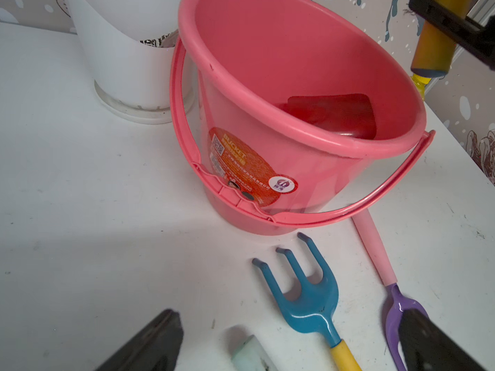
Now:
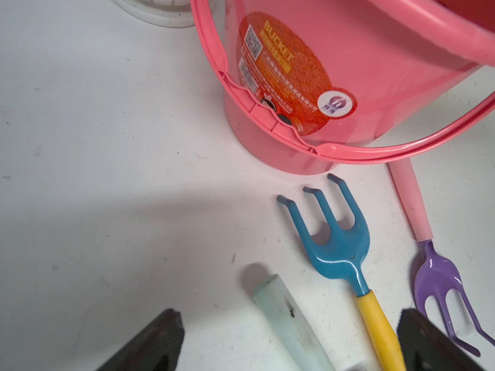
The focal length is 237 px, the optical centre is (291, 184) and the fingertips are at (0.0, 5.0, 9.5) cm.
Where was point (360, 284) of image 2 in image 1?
[331, 335]
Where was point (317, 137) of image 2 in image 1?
[277, 206]
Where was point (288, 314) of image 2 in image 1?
out of view
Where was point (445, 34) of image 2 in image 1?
[333, 147]
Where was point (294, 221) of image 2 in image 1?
[267, 282]
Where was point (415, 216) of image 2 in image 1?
[379, 263]
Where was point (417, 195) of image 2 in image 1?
[378, 243]
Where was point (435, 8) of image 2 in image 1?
[322, 134]
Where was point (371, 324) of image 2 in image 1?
out of view
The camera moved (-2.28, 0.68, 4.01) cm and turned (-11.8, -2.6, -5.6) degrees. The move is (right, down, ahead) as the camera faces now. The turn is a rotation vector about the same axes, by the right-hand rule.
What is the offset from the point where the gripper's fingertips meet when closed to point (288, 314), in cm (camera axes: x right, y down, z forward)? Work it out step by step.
Same point in image 1: out of view, so can't triangulate
Depth ≈ 17.7 cm
Right of the camera ≈ -0.3 cm
Down from the camera ≈ 9.1 cm
Offset = (right, down, depth) - fingertips = (-0.3, 9.1, 17.7) - (0.0, 5.0, 9.5) = (-0.3, 4.1, 8.2) cm
Between the fingers? no
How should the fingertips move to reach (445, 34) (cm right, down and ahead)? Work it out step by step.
Same point in image 1: (333, 147)
Lens distortion: small
With the camera's turn undone = (333, 147) rotated by (11.8, 2.6, 5.6) degrees = (353, 99)
Parallax in x = 353 - 445 = -92 px
Pixels from centre = 353 - 291 = 62 px
Depth = (focal length · move right - pixels from centre · move ahead) / parallax = (237 · (-2.28) - 62 · 4.01) / (-92) = (-540.36 - 248.62) / (-92) = -788.98 / (-92) = 8.6 cm
Right of the camera ≈ 5.6 cm
Down from the camera ≈ -5.1 cm
Offset = (right, down, depth) - fingertips = (5.6, -5.1, 8.6) - (0.0, 5.0, 9.5) = (5.6, -10.1, -0.9) cm
Between the fingers? no
